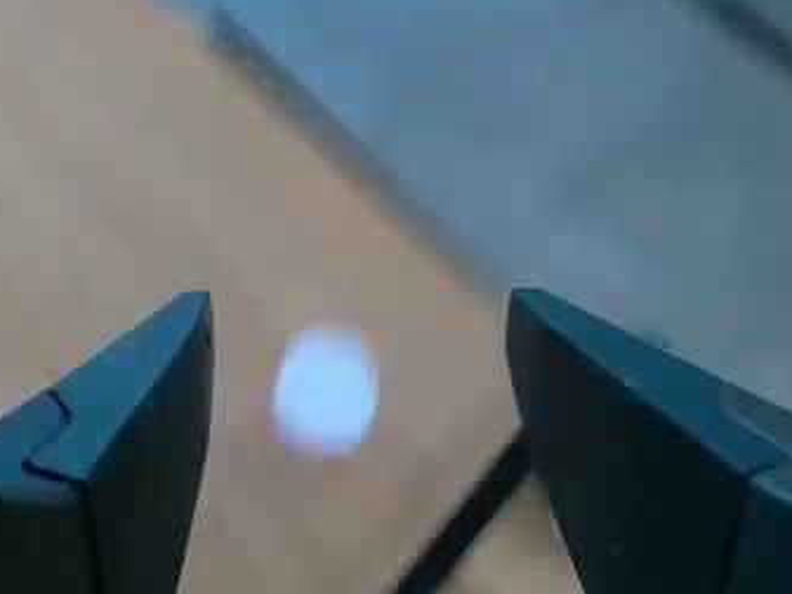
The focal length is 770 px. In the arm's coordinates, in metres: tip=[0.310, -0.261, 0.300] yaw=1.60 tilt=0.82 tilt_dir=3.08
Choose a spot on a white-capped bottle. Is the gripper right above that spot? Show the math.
White-capped bottle: pixel (324, 390)
Going straight down, the gripper lands at: (285, 457)
Offset right in the picture ≈ 0.014 m
Offset up in the picture ≈ 0.023 m
Picture right, in the arm's axes = (cos(yaw), sin(yaw)) = (cos(1.60), sin(1.60)) = (-0.029, 1.000)
Picture up, in the arm's axes = (-sin(yaw), cos(yaw)) = (-1.000, -0.029)
Move = offset right × picture right + offset up × picture up = 0.014 × (-0.029, 1.000) + 0.023 × (-1.000, -0.029) = (-0.023, 0.013) m
Target = tip + move = (0.310, -0.261) + (-0.023, 0.013) = (0.287, -0.248) m
Distance to move = √((-0.023)² + 0.013²) = 0.026 m
Lined up (within 0.02 m)? 0.026 ≥ 0.02, so no
